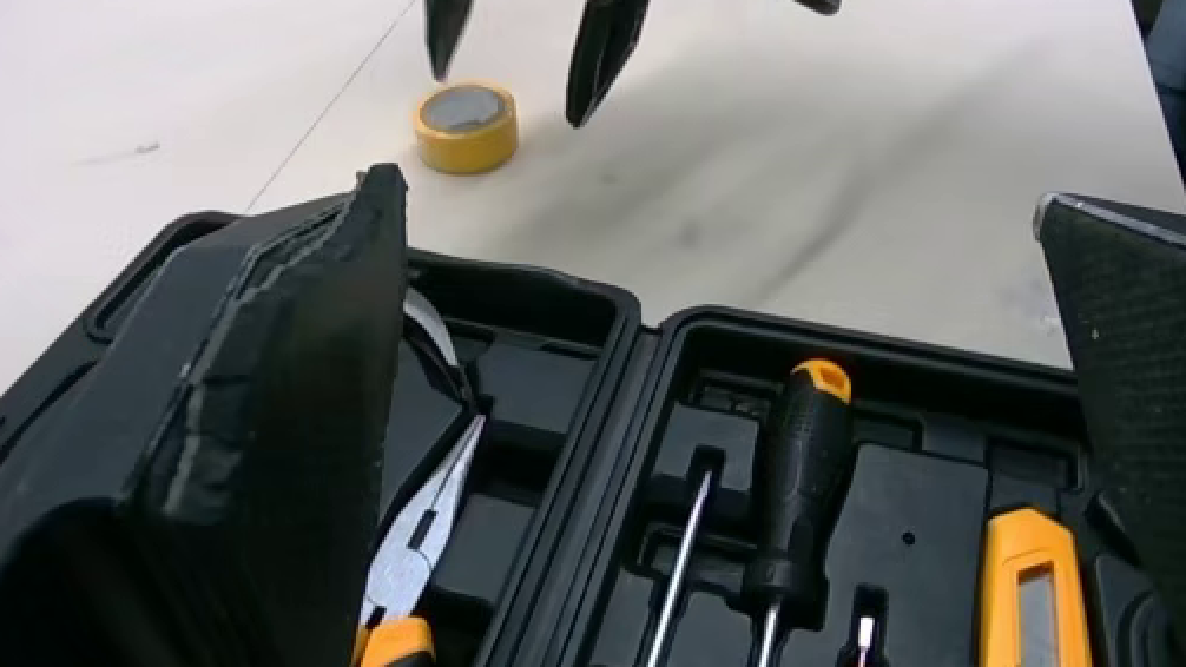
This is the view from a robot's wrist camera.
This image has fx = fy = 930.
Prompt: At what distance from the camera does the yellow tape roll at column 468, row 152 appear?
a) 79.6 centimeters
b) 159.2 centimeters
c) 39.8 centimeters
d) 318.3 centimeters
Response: c

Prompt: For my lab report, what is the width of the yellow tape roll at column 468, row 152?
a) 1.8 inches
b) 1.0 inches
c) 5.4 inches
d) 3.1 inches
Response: a

